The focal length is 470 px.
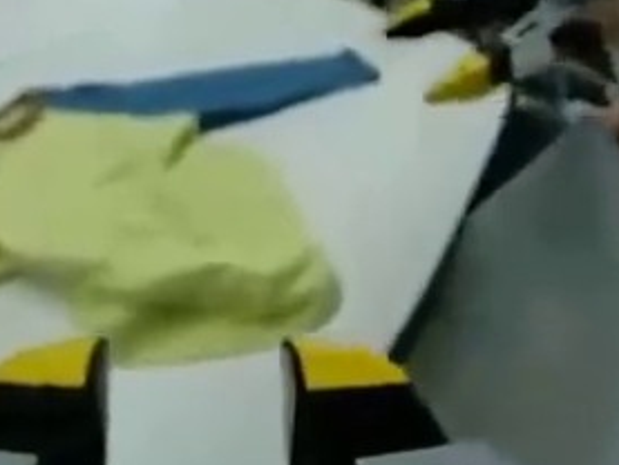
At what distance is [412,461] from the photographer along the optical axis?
0.07 meters

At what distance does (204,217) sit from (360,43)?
49.1cm

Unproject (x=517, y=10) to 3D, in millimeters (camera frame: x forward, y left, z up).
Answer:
(314, -170, 157)

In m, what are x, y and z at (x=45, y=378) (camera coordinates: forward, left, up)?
(0.079, 0.048, -0.031)

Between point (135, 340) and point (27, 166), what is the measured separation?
0.21 metres

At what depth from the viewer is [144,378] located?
27.7cm

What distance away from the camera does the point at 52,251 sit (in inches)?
11.45

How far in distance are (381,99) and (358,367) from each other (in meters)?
0.55

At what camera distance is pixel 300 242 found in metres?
0.36

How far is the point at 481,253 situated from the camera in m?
0.42

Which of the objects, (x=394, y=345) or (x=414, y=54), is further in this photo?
(x=414, y=54)

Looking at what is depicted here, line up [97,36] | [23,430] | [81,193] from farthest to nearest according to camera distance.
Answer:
[97,36], [81,193], [23,430]

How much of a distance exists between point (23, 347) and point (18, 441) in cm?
24.8

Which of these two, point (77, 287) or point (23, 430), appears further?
point (77, 287)

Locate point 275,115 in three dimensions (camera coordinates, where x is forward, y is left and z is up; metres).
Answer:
(0.529, 0.037, 0.133)

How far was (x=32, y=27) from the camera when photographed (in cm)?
59.4

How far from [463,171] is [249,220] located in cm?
26.5

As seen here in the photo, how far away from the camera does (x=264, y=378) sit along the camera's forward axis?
299 mm

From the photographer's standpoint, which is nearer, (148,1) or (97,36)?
(97,36)

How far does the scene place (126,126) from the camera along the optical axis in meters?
0.45

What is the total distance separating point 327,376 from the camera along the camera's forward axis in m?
0.10

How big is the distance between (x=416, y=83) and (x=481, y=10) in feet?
1.12

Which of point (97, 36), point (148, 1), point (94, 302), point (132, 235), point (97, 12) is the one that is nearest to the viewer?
point (94, 302)
